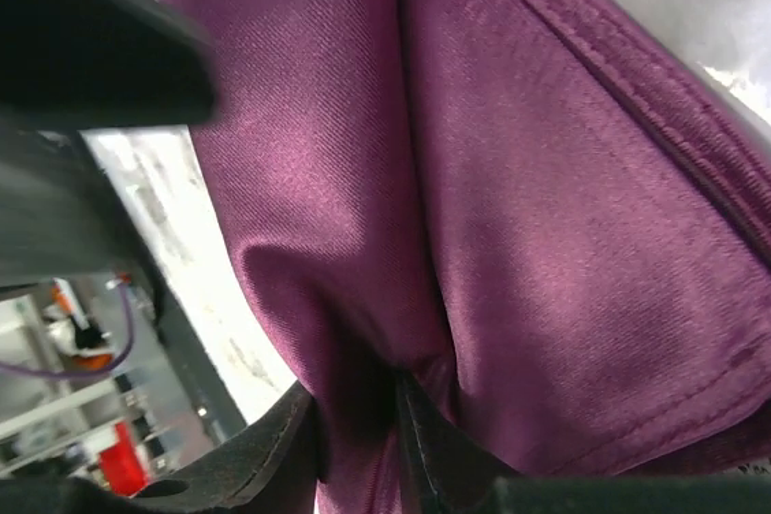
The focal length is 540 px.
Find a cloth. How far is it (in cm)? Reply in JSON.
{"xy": [476, 190], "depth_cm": 10.6}
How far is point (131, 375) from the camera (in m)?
0.83
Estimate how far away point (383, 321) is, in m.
0.13
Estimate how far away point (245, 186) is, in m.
0.12
